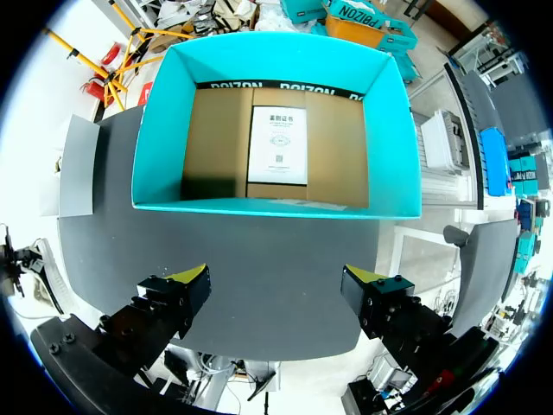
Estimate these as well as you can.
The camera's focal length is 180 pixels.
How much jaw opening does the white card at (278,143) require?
11.2 centimeters
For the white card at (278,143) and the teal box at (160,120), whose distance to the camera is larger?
the white card
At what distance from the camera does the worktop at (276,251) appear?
35.0 centimeters
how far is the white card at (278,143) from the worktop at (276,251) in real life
21.1 centimeters
